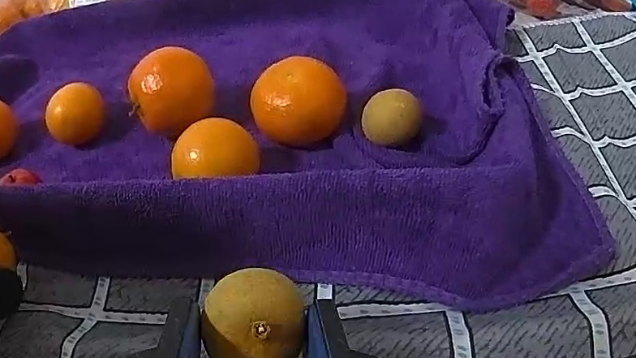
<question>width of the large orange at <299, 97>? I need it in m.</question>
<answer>0.04m</answer>
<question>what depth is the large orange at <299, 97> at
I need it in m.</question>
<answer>0.20m</answer>
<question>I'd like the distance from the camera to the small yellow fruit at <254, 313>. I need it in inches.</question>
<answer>4in</answer>
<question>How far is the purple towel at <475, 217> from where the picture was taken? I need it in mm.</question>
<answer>139mm</answer>
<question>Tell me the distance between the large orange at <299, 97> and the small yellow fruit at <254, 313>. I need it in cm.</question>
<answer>11cm</answer>
